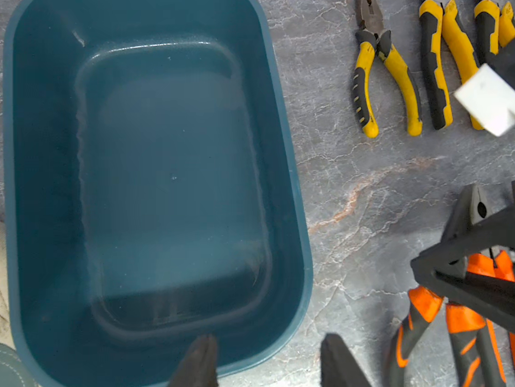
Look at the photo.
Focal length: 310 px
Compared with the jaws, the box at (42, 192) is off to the left.
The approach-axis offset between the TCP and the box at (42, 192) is 107 mm.
